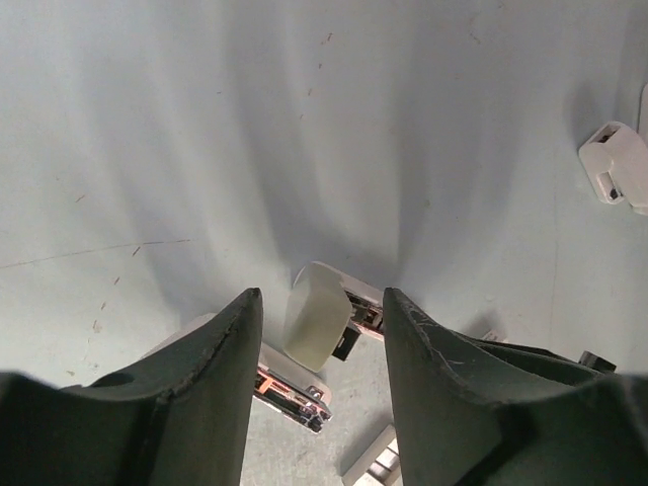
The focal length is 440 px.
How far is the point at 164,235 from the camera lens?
0.774 feet

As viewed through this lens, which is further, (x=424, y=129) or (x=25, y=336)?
(x=424, y=129)

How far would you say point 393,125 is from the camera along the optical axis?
265 mm

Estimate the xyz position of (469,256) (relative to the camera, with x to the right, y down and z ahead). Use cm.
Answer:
(10.4, 1.0, 31.0)

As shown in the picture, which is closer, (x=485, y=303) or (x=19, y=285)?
(x=19, y=285)

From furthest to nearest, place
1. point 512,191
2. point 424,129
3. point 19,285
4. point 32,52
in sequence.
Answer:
point 512,191 → point 424,129 → point 19,285 → point 32,52

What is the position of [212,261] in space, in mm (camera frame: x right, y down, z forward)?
(-63, 11, 248)

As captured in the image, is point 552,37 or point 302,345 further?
point 552,37

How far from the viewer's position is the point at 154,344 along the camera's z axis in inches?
9.79

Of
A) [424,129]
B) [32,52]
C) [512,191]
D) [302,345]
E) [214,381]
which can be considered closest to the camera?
[214,381]

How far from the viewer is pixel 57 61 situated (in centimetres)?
20.1

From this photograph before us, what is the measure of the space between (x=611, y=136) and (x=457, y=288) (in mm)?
155

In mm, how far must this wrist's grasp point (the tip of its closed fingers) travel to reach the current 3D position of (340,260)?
127

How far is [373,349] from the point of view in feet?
0.987

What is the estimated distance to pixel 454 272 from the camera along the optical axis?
0.308 meters

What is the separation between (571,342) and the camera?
14.53 inches

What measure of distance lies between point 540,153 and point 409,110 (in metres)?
0.112

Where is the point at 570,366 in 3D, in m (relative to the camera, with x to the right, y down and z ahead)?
(0.116, 0.058, 0.201)

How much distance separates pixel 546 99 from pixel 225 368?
29.8 cm

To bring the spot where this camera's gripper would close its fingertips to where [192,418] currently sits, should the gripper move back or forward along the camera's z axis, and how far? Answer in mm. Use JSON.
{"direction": "back", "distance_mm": 78}

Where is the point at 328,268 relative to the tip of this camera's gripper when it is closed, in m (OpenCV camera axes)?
(0.003, -0.003, 0.112)

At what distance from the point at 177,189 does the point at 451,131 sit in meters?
0.173

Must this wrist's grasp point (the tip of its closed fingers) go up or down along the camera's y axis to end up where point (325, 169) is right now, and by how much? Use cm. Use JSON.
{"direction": "up", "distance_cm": 6.1}

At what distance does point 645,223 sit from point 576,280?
83 millimetres

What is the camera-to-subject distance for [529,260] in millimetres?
329

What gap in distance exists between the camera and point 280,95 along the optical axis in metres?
0.239
